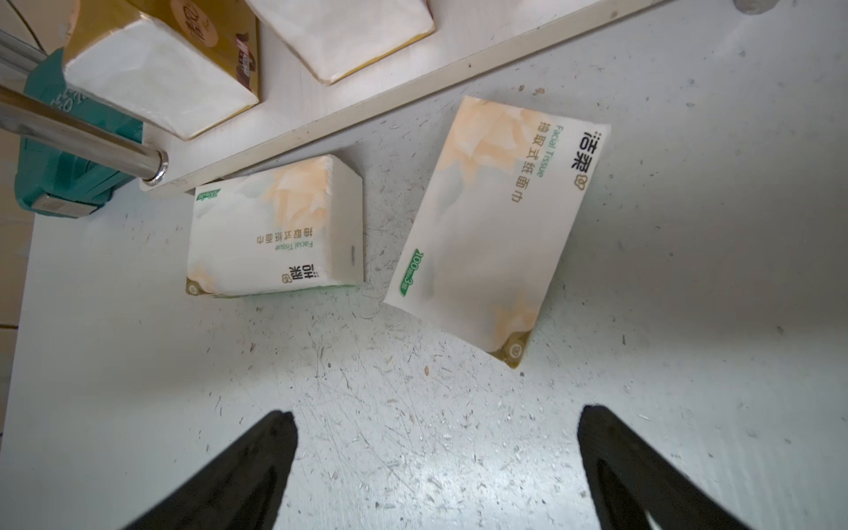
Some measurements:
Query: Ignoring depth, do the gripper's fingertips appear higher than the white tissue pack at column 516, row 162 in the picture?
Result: no
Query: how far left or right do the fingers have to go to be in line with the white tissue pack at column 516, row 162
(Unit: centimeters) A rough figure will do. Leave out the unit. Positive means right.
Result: 5
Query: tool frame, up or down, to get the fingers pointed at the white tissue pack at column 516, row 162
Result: up
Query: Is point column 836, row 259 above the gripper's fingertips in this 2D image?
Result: yes
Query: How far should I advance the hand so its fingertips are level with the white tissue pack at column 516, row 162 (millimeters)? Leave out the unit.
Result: 120
